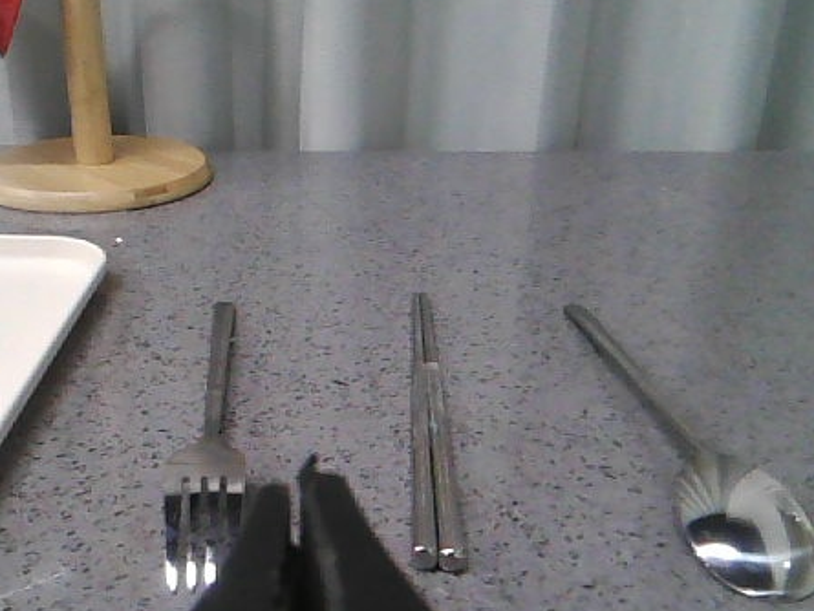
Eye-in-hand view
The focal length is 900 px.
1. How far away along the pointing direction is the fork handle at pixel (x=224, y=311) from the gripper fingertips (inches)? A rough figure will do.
The fork handle at pixel (x=224, y=311): 11 in.
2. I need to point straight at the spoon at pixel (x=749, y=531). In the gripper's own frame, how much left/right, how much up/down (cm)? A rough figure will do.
Shift 12 cm to the right and 8 cm down.
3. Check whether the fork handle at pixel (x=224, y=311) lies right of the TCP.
nope
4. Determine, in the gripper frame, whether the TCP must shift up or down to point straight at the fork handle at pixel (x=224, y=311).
It's down in the gripper's frame.
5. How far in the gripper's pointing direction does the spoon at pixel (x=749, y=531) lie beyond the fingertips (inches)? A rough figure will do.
Roughly 5 in ahead of the tips.
